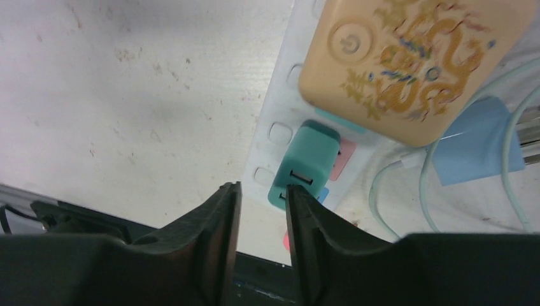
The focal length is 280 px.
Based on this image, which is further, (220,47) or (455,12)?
(220,47)

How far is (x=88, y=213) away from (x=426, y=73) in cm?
47.7

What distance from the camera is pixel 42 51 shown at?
0.272 m

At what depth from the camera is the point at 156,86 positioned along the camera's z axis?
24.4cm

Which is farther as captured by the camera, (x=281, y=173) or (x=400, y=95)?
(x=281, y=173)

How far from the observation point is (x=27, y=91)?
314 millimetres

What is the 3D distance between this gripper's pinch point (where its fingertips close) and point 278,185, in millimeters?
9

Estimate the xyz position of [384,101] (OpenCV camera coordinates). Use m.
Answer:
(0.041, -0.018, 0.096)

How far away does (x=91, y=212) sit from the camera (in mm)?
414

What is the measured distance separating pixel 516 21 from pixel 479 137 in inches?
3.67

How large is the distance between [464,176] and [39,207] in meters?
0.577

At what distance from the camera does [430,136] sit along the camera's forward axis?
0.324 feet

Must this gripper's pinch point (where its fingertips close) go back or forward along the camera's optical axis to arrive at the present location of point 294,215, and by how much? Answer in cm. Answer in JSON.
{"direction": "back", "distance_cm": 4.2}

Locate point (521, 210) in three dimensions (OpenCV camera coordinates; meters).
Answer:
(0.173, 0.040, 0.186)

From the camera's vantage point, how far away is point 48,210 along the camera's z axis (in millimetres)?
443

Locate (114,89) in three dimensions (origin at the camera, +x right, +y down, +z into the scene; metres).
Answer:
(-0.148, -0.061, 0.264)

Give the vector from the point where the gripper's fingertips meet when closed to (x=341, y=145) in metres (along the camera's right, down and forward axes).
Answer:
(0.050, -0.023, 0.028)

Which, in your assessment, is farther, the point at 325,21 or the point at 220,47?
the point at 220,47

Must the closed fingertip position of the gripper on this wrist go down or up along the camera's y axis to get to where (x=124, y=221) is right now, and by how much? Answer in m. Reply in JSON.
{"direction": "down", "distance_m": 0.081}

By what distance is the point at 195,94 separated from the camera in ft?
0.767

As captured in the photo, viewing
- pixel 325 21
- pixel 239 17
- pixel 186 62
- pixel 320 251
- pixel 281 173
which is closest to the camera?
pixel 320 251

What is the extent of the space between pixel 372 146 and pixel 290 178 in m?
0.061

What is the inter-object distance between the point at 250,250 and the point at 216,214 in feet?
0.808

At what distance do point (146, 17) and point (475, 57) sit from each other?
21.7cm

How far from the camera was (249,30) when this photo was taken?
190 millimetres

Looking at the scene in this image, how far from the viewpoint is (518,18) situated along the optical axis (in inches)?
2.96

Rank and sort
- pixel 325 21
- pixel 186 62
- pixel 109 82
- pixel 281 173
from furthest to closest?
pixel 109 82 > pixel 186 62 > pixel 281 173 > pixel 325 21
